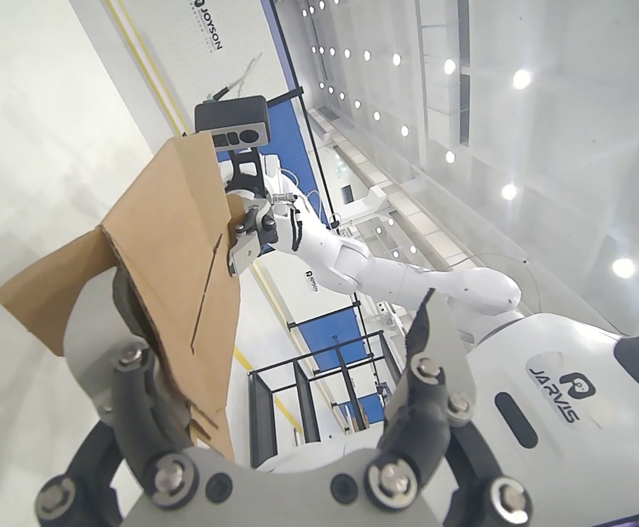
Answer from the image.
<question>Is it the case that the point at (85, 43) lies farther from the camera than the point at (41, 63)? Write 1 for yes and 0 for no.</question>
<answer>1</answer>
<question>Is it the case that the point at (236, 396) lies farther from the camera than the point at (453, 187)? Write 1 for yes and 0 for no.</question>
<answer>0</answer>
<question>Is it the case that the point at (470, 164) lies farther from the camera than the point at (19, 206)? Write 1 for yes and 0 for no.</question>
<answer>1</answer>
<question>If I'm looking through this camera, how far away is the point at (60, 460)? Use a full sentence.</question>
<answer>Looking through the camera, the point at (60, 460) is about 0.175 m away.</answer>
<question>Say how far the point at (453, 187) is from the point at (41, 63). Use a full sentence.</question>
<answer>The direct distance between the point at (453, 187) and the point at (41, 63) works out to 5.840 m.</answer>
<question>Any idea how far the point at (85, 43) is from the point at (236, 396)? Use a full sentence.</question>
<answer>The point at (236, 396) lies at a distance from the point at (85, 43) of about 1.976 m.</answer>
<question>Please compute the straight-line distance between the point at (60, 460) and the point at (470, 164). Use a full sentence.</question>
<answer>distance from the point at (60, 460) to the point at (470, 164) is roughly 5.602 m</answer>
